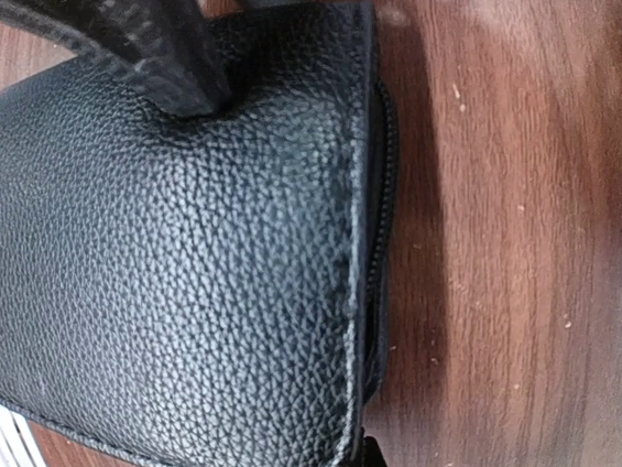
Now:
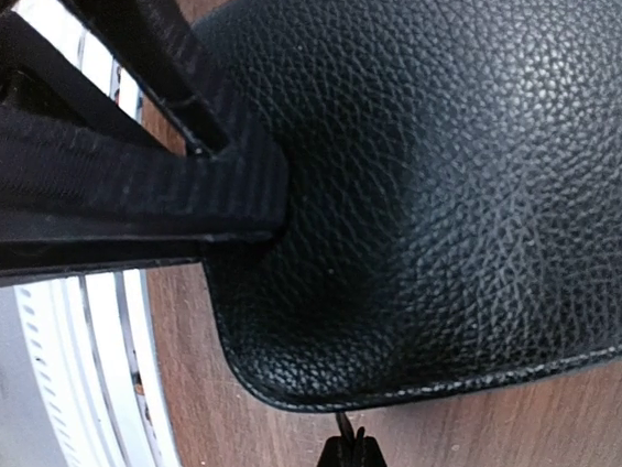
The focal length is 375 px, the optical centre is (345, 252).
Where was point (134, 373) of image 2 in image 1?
[17, 425]
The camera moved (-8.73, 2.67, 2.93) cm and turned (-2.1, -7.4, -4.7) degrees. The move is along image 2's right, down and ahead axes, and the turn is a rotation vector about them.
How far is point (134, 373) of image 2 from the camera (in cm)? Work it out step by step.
Match in image 1: (17, 425)
Lens distortion: too large to triangulate
Depth by eye ~ 14.3 cm
